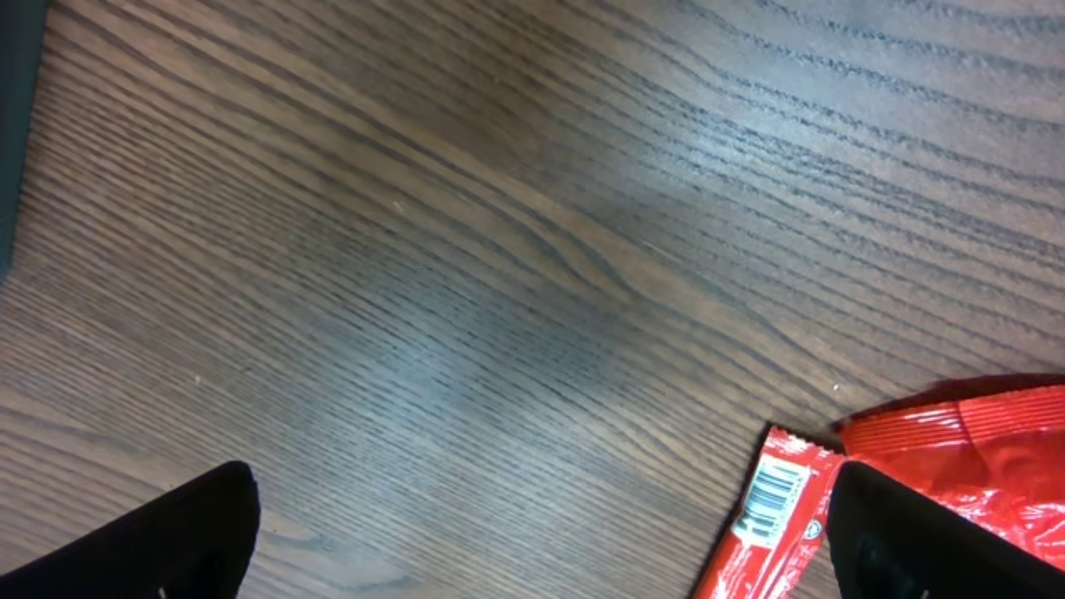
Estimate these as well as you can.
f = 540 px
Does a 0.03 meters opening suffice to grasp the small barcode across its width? yep
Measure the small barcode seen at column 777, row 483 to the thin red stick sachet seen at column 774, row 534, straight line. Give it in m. around 0.02 meters
